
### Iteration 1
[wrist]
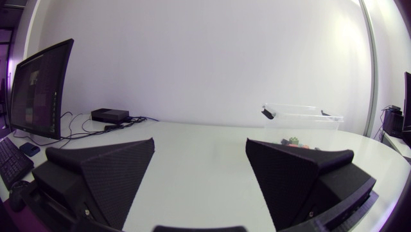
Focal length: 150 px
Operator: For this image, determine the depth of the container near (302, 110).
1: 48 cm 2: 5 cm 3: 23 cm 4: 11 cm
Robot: 1

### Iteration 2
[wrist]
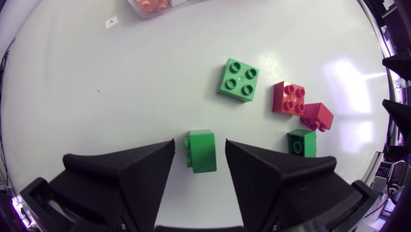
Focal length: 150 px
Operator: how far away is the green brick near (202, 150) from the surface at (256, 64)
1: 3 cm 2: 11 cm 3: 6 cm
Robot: 2
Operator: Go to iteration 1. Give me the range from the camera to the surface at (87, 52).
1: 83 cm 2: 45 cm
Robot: 1
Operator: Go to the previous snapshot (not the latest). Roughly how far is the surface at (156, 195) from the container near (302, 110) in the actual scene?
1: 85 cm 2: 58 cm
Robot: 2

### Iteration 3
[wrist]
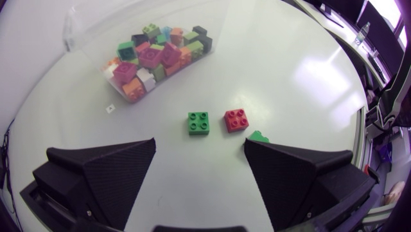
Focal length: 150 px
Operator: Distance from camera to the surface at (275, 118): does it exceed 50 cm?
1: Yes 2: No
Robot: 2
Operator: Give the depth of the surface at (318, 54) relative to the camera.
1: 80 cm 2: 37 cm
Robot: 2

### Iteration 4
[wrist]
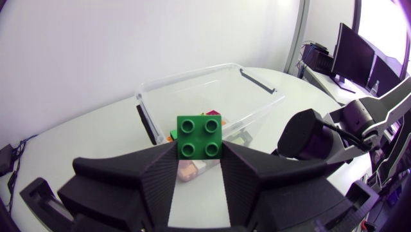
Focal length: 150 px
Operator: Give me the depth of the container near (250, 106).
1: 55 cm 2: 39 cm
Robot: 2
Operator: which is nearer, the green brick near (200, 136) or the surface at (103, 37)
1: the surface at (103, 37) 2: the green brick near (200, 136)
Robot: 2

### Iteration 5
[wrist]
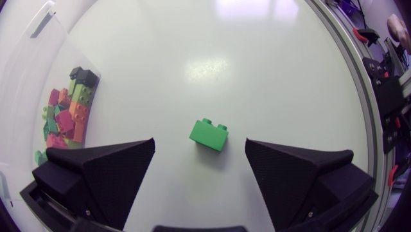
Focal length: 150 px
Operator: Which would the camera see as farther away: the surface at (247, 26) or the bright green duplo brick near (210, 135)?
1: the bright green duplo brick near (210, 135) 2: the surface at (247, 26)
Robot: 2

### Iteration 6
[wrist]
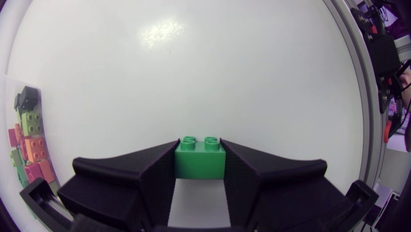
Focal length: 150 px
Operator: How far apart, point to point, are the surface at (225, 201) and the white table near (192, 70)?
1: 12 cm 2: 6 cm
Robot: 1
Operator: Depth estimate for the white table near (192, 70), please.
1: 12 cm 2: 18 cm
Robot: 1
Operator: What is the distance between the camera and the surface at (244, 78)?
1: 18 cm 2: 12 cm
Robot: 2
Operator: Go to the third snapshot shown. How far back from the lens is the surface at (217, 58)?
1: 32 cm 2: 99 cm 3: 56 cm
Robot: 1
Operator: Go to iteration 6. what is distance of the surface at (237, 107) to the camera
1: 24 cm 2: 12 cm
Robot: 2
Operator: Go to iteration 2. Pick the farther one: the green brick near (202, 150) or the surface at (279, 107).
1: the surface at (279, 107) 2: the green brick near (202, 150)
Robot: 1
